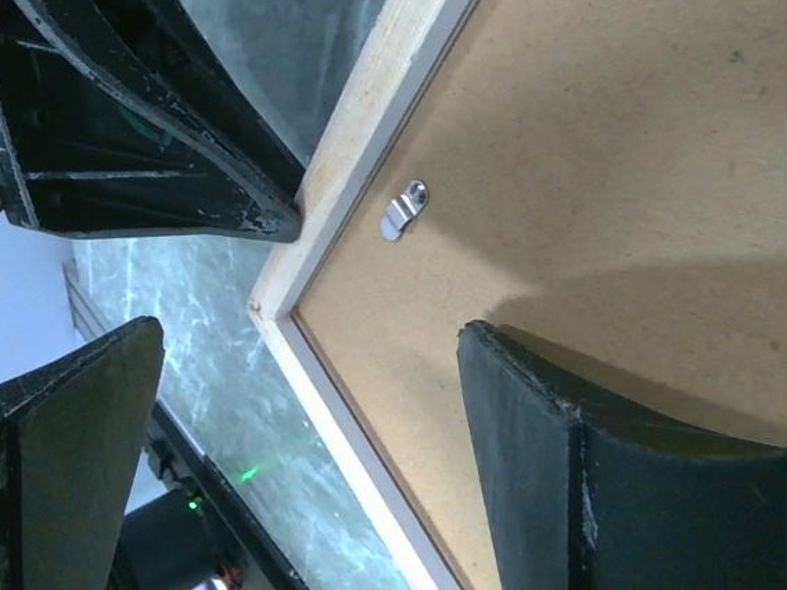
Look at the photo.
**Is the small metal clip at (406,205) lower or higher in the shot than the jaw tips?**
Higher.

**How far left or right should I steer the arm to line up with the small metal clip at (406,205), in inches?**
Right: 1.0 in.

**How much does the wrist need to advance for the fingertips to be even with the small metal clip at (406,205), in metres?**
Around 0.034 m.

